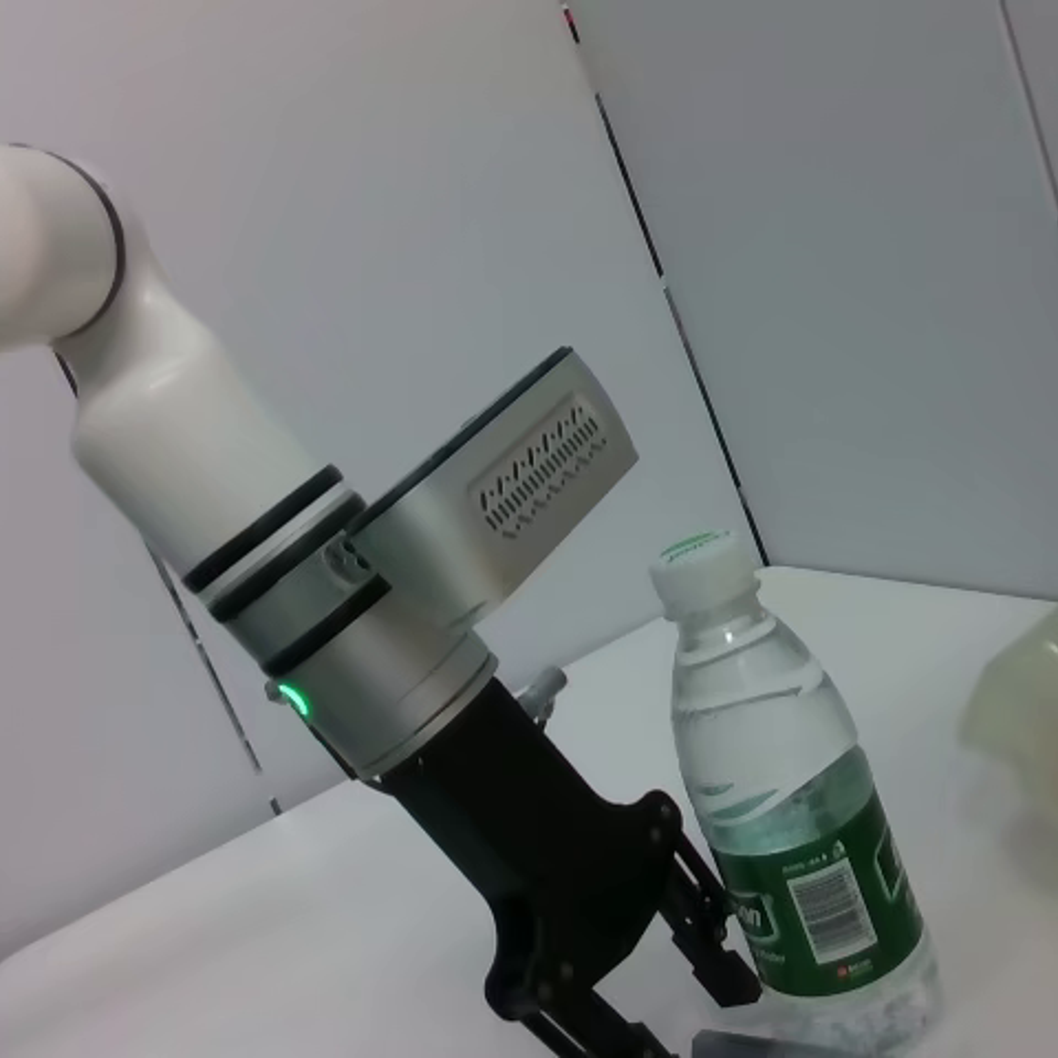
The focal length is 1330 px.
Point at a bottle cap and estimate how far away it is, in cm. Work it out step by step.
Location: (704, 571)
Edge pixels: (656, 590), (748, 553)
Size in pixels = sqrt((748 - 656)^2 + (590 - 553)^2) = 99 px
Actual size: about 3.2 cm
Distance = focal length * actual size / size in pixels = 1330 * 3.2 / 99 = 43.0 cm
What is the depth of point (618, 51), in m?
0.91
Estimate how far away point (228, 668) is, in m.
0.89
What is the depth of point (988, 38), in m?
0.63
